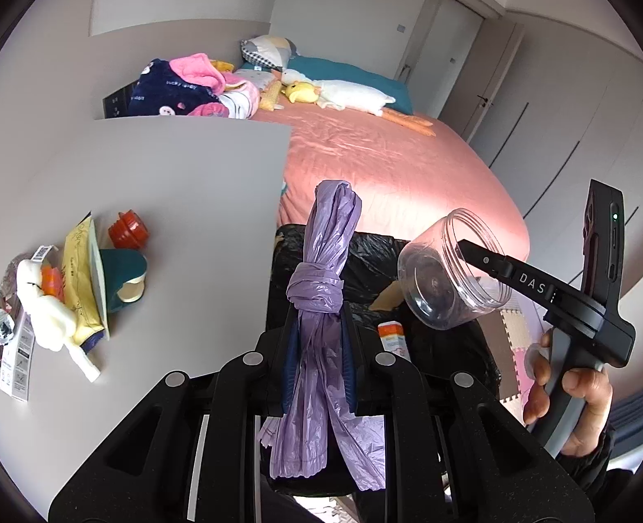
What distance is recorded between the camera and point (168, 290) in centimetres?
19.2

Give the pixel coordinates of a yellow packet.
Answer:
[80, 272]

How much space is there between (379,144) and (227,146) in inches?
40.15

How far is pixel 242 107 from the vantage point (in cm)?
73.4

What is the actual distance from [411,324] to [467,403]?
503 mm

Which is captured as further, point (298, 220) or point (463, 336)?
point (298, 220)

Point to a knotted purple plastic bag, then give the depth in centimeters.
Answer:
[320, 288], 11.2 centimeters

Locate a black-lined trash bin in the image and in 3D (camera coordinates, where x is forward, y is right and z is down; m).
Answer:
(361, 255), at (0.433, 0.069, -0.010)

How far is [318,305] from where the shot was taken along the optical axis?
4.35 inches

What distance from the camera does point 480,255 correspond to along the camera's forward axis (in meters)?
0.17

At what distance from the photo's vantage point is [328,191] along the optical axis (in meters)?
0.13

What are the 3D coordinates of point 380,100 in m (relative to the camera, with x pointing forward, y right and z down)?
(1.388, 0.387, -1.050)

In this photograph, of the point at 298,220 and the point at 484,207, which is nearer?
the point at 298,220

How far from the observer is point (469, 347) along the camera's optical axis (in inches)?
13.65

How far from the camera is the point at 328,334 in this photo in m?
0.11

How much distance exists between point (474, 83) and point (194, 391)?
333.4 centimetres

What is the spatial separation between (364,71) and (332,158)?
1313 mm

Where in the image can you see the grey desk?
(176, 190)

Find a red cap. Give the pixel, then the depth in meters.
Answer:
[128, 230], 0.176 meters

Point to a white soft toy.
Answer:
(44, 309)

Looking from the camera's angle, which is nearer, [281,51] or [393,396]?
[393,396]

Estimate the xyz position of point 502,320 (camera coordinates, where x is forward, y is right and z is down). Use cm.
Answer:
(130.4, 117.7, 39.3)

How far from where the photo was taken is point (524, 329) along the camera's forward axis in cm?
131.0
